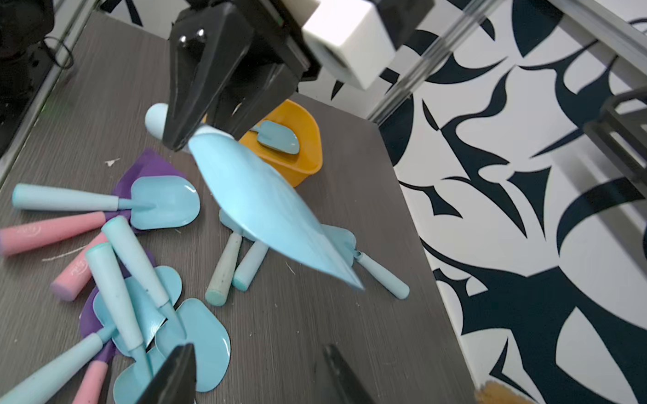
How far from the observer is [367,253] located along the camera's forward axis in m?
0.590

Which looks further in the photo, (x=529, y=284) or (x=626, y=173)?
(x=529, y=284)

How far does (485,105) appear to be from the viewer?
69.3cm

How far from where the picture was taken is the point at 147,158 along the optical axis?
378 mm

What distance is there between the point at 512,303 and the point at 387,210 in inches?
9.71

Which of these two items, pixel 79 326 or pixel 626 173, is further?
pixel 626 173

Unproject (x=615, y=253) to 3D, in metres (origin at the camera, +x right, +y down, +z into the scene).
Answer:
(0.390, 0.062, 0.523)

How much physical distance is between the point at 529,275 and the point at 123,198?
632 mm

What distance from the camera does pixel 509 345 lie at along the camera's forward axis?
58.9cm

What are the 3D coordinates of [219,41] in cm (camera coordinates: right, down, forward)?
(-5.8, -8.3, 15.9)

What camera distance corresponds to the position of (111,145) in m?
0.384

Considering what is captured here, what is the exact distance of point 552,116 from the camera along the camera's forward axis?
1.976ft

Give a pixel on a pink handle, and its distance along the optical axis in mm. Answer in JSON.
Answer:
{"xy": [47, 231], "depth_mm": 270}

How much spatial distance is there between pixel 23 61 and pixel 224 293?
359 mm

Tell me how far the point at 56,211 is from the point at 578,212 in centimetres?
72.7

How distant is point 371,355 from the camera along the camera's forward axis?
479 mm

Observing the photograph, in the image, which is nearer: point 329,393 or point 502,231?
point 329,393

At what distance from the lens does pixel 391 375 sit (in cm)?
48.4
